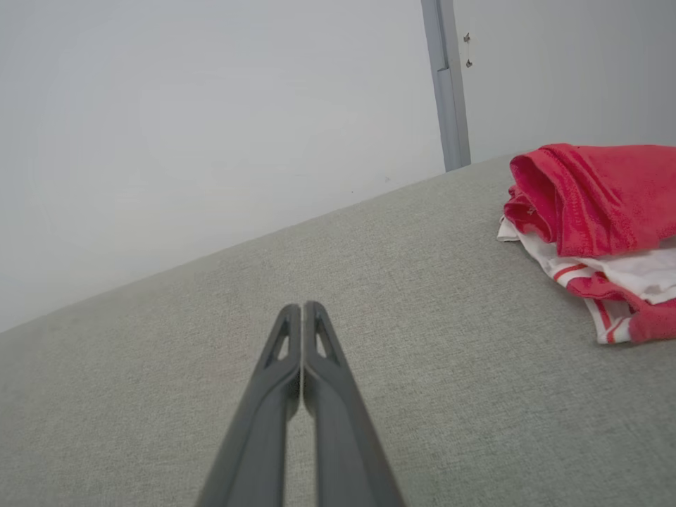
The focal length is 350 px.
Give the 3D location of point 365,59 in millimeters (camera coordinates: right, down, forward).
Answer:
(40, -294, 560)

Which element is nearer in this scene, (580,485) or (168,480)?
(580,485)

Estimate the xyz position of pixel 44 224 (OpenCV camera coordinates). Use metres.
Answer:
(-0.536, -0.055, 0.576)

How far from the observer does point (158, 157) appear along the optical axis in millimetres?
565

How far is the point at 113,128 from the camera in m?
0.534

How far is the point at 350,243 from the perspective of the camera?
363 mm

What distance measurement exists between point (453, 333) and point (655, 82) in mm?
780

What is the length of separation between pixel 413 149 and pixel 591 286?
0.460 metres

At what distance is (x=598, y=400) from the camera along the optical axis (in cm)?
17.8

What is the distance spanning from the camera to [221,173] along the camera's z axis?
594 mm

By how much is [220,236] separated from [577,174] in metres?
0.546

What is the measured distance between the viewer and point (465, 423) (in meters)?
0.183

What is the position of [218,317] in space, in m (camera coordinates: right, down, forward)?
(-0.111, 0.060, 0.309)

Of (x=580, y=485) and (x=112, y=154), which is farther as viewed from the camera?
(x=112, y=154)

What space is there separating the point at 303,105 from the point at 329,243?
0.990 ft

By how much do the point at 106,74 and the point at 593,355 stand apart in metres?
0.660

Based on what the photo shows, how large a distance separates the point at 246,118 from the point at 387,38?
24.4 centimetres

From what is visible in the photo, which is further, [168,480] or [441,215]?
[441,215]

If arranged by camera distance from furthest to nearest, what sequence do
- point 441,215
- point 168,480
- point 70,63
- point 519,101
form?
1. point 519,101
2. point 70,63
3. point 441,215
4. point 168,480

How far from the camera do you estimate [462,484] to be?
0.161m

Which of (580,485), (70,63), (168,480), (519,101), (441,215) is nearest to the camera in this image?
(580,485)

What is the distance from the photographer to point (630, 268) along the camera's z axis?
21.8cm

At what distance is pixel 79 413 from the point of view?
0.252m
